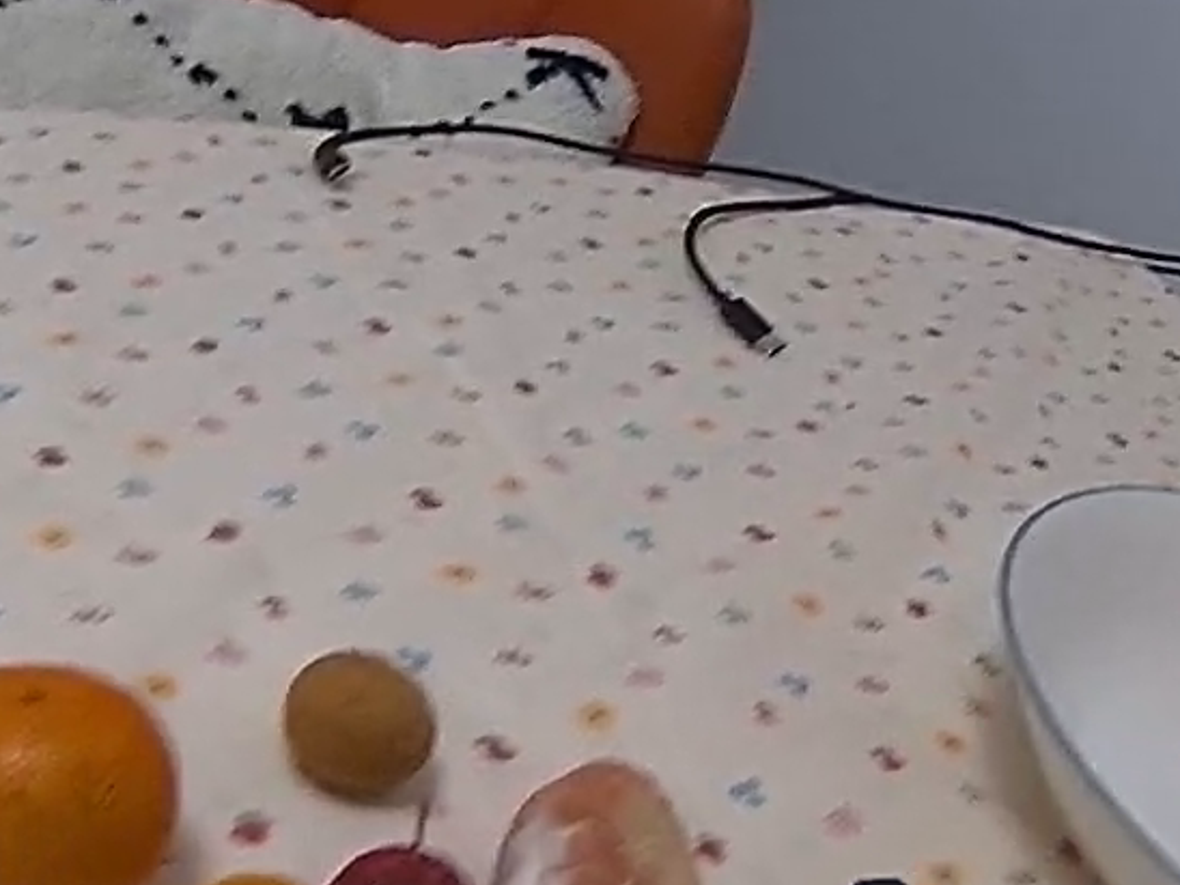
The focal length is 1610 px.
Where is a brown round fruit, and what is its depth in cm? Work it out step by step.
Position in the image: (360, 731)
Opposite edges: (285, 726), (433, 726)
Size in the image = 433 - 285 = 148 px
True size: about 2.7 cm
Depth = focal length * true size / size in the image = 1610 * 2.7 / 148 = 29.4 cm
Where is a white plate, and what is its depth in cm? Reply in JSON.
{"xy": [1138, 593], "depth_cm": 37.6}
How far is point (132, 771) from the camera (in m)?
0.240
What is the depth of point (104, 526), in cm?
34.5
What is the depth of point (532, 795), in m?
0.302
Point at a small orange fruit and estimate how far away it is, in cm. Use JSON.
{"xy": [37, 778], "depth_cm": 23.3}
